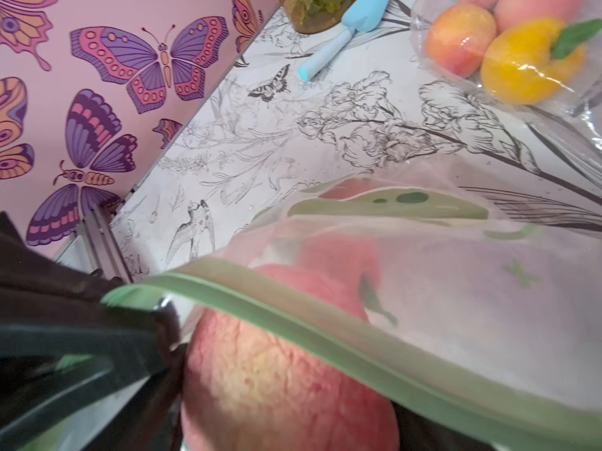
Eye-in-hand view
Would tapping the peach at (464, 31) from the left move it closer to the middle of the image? no
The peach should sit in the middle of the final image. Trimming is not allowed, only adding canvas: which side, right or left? right
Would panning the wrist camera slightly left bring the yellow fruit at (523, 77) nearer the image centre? no
